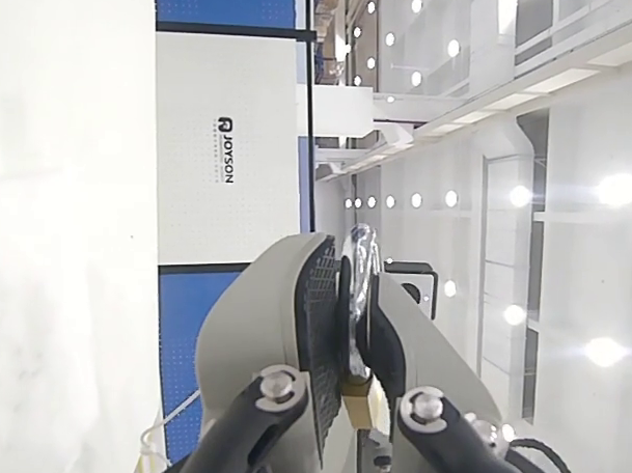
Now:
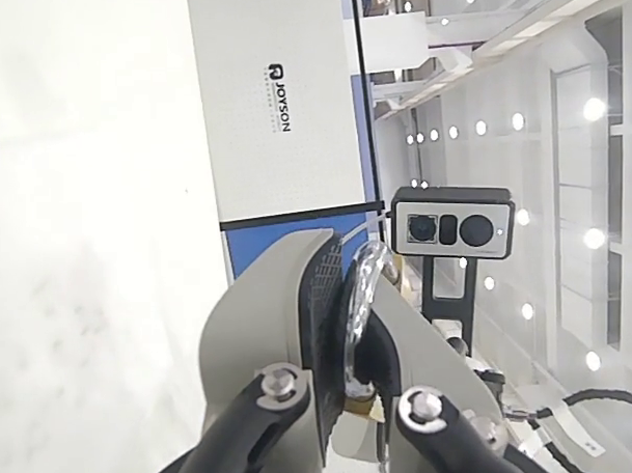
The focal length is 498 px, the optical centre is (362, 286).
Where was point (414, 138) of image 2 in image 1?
[352, 202]
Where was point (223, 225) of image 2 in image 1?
[160, 269]
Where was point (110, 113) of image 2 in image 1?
[75, 157]
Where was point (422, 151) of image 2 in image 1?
[359, 216]
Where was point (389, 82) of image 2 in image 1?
[333, 147]
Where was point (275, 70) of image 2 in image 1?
[225, 123]
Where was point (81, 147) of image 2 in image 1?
[45, 189]
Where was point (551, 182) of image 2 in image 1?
[478, 258]
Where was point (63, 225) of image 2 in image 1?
[19, 265]
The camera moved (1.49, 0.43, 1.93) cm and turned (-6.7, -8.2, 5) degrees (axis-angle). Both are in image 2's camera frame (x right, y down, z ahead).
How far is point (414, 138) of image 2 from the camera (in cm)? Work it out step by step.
In image 1: (352, 202)
Lens distortion: small
Without the rotation = (352, 202) rotated by (6.7, 8.2, -5) degrees = (414, 138)
Disparity in x = 414 - 414 = 0 px, too small to triangulate
Depth ≈ 881.6 cm
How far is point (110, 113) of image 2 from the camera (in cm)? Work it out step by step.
In image 1: (75, 157)
Lens distortion: too large to triangulate
Depth ≈ 35.7 cm
